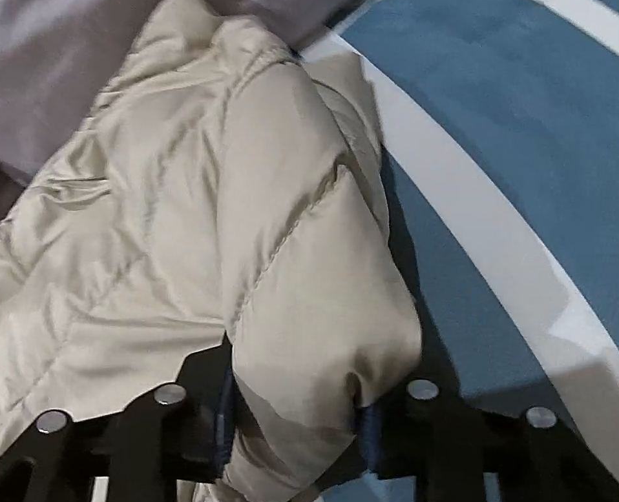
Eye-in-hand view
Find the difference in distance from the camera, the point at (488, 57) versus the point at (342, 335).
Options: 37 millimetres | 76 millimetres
76 millimetres
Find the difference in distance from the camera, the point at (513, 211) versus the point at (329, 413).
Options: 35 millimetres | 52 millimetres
52 millimetres
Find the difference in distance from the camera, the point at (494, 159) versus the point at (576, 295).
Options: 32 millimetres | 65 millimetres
32 millimetres
